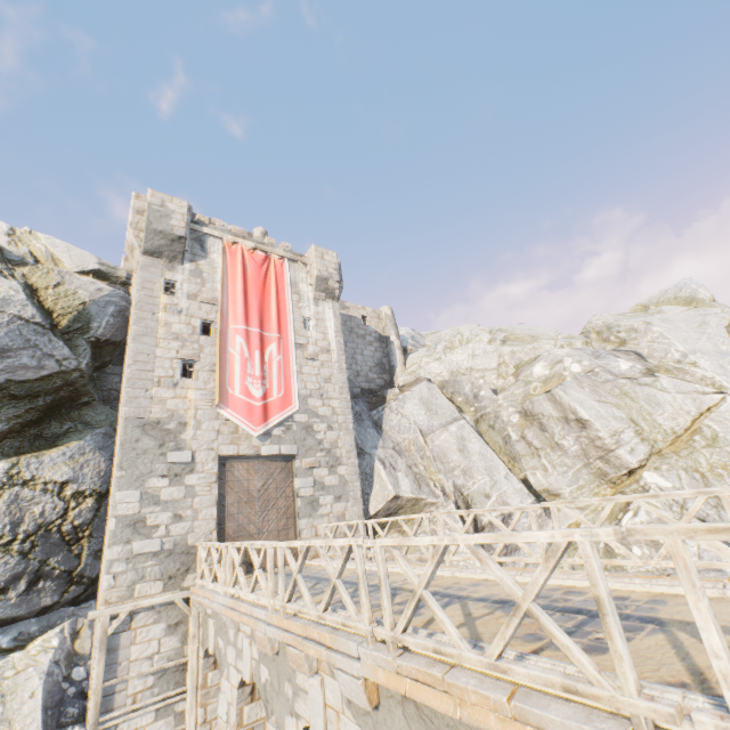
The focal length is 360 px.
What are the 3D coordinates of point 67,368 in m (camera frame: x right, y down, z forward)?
(-10.22, 0.14, 12.55)

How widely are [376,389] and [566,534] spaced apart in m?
20.0

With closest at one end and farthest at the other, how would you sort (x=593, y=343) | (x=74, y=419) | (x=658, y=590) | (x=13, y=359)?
1. (x=658, y=590)
2. (x=13, y=359)
3. (x=74, y=419)
4. (x=593, y=343)

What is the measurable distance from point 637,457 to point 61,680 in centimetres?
2160

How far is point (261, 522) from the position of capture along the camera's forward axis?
13.3m

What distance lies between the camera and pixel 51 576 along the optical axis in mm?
10617

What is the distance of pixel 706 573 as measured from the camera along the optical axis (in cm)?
1300

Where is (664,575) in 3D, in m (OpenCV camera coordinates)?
(4.57, 3.21, 5.57)

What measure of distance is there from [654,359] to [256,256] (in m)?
21.5

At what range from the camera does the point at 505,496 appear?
17.3 meters

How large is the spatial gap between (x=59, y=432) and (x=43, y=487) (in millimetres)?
2035

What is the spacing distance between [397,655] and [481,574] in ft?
13.1

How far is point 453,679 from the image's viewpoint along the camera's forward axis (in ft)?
11.0

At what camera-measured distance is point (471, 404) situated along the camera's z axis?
2200 centimetres

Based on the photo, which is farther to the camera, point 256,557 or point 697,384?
point 697,384

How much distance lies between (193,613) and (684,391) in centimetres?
2205

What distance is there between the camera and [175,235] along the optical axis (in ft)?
48.5

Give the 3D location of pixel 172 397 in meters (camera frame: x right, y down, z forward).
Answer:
(-6.81, 1.15, 12.94)

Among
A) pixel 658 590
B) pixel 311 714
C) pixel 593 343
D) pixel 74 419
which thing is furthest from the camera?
pixel 593 343

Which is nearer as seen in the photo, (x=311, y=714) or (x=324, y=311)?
(x=311, y=714)

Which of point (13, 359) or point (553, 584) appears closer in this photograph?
point (553, 584)

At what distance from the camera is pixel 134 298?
569 inches

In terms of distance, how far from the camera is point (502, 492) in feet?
57.4
